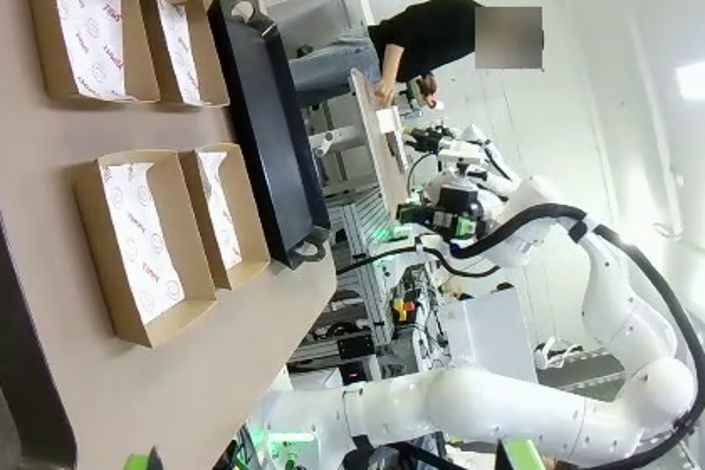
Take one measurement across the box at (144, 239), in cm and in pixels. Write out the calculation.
Real size ≈ 15.6 cm
Opposite edges: (120, 153), (171, 336)
Apparent size = √((171 - 120)² + (336 - 153)²) = 190 px
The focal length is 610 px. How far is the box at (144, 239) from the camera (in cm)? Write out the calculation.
Depth = focal length · real size / apparent size = 610 · 15.6 / 190 = 50.1 cm
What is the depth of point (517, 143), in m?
4.586
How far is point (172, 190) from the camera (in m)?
0.529
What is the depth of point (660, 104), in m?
3.437
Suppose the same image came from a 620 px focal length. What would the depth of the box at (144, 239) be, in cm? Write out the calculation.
Depth = focal length · real size / apparent size = 620 · 15.6 / 190 = 50.9 cm
